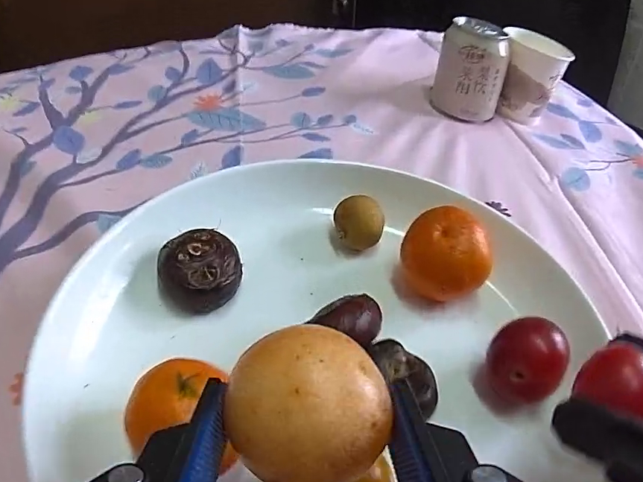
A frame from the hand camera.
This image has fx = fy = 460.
Please work out how wide the yellow-tan round fruit at (309, 414) is. Reply in plain English. The real-world width of the yellow-tan round fruit at (309, 414) is close to 3.9 cm.
How wide do my fingers need to spread to hold the dark fruit at (197, 263)? Reply in plain English. Edge to edge, the dark fruit at (197, 263) spans 3.9 cm.
How do the small red tomato at (528, 354) and the yellow-tan round fruit at (309, 414) compare, which is closer to the camera? Reply in plain English. Of the yellow-tan round fruit at (309, 414) and the small red tomato at (528, 354), the one nearer the lens is the yellow-tan round fruit.
